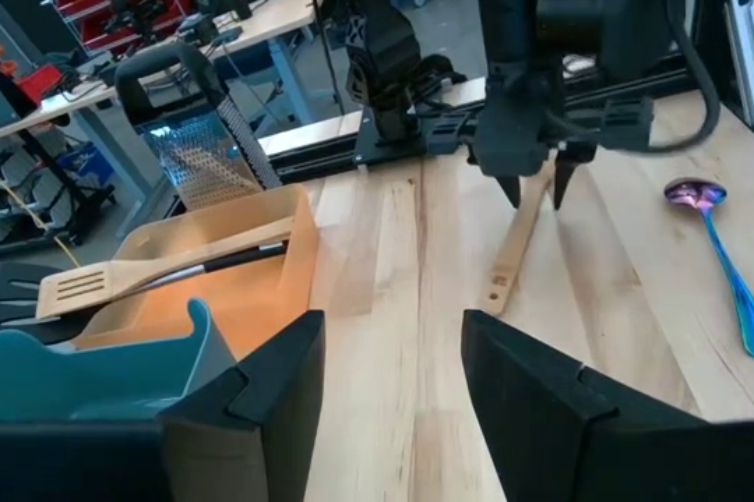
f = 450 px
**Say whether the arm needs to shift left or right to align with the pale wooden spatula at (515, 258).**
right

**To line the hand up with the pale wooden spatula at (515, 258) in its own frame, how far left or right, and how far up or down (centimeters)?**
14.1 cm right, 9.3 cm down

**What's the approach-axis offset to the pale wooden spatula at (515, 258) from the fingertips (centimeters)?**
30.3 cm

